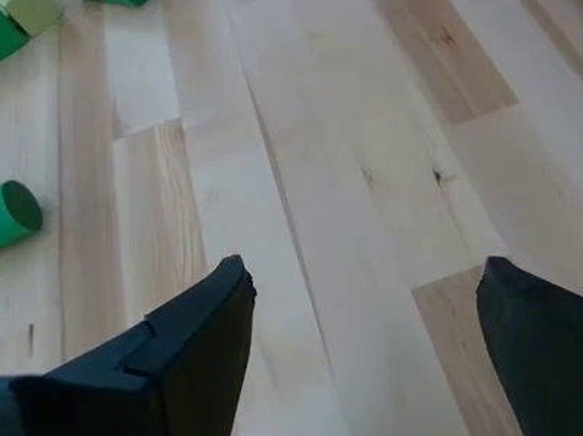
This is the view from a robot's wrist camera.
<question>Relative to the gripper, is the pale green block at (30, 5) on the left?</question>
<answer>yes</answer>
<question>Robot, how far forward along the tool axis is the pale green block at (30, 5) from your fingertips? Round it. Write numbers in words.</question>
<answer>twenty-seven centimetres</answer>
